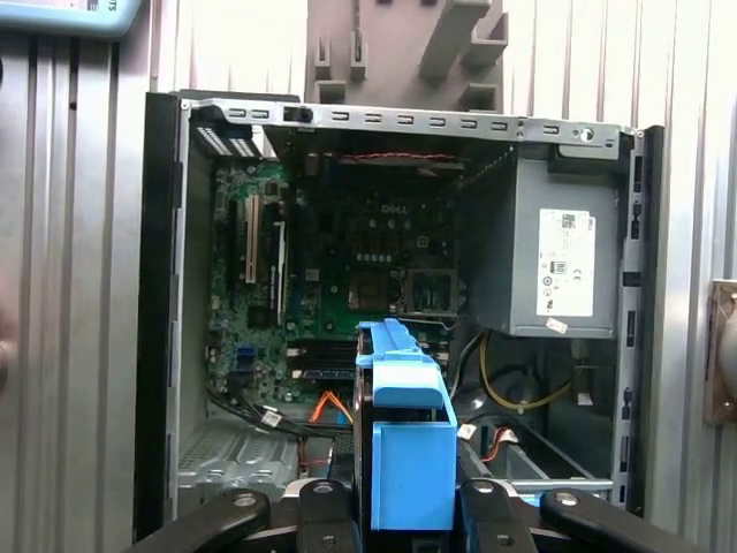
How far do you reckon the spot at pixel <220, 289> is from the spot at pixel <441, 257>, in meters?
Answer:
Looks like 0.22 m.
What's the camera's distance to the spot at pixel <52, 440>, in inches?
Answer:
Roughly 18 in.
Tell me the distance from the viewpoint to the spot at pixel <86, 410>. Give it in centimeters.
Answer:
Its depth is about 47 cm.
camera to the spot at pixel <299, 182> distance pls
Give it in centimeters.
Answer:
I'd say 46 cm.
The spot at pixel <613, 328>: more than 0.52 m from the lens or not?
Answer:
No
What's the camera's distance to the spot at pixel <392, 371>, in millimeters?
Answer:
Roughly 117 mm.
